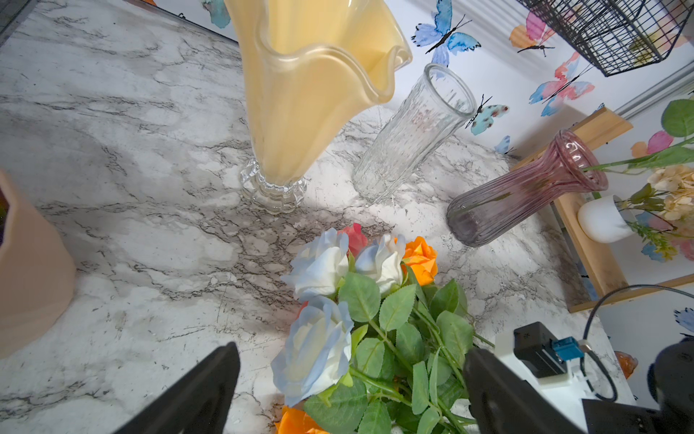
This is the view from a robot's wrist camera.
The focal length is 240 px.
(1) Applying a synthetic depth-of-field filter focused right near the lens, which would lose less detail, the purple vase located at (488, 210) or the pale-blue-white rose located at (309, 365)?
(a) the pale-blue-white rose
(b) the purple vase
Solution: (a) the pale-blue-white rose
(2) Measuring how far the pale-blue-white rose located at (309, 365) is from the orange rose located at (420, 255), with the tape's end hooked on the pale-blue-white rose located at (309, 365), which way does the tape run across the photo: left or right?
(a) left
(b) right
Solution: (b) right
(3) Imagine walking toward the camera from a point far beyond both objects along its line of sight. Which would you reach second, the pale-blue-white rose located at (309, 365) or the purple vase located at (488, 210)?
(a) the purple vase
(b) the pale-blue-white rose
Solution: (b) the pale-blue-white rose
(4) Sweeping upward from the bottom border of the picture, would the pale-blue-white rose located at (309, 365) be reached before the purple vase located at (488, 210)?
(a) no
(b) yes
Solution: (b) yes
